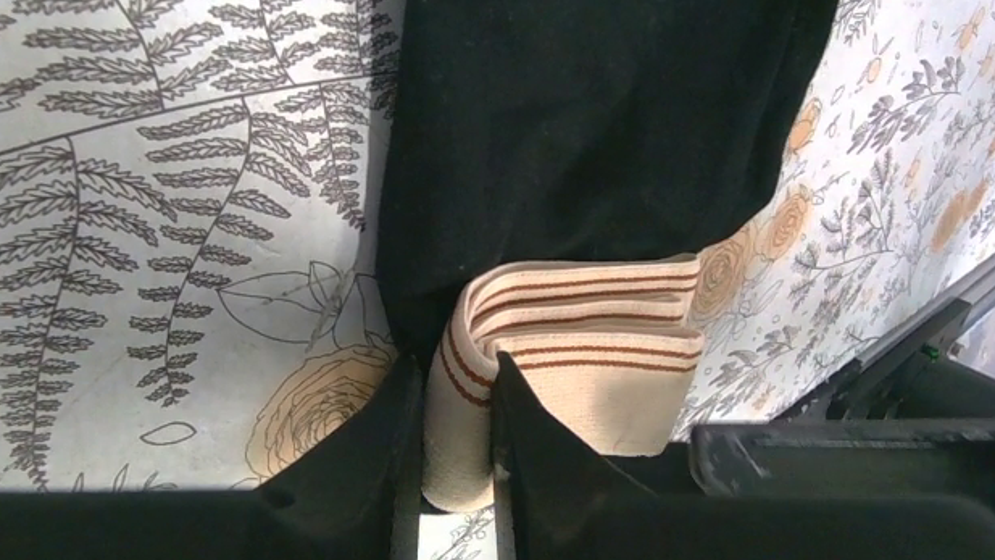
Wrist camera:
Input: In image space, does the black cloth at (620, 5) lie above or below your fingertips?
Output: Above.
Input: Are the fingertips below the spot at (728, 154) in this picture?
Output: Yes.
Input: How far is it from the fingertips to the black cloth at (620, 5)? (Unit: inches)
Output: 3.2 inches.
